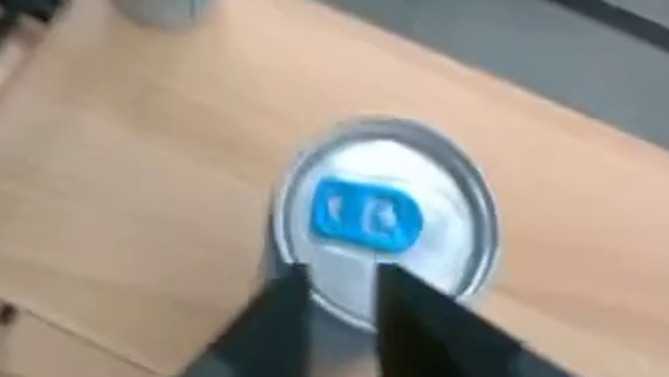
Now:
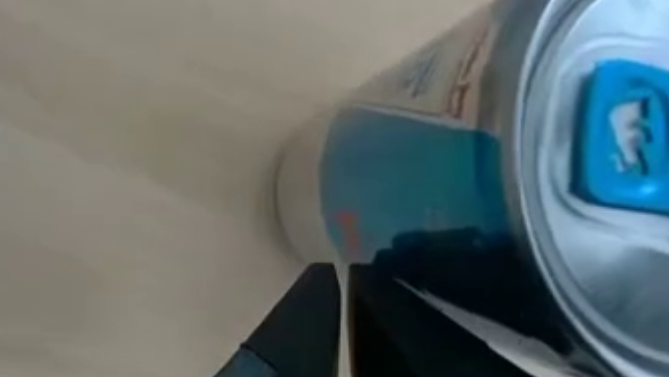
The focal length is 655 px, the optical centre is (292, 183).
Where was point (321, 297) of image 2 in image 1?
on the gripper
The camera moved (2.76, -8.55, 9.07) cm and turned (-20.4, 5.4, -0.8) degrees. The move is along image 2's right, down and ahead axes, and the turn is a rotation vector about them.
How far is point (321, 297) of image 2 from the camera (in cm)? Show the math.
In image 1: it moves with the camera, so can't triangulate
Estimated depth ~ 9.0 cm
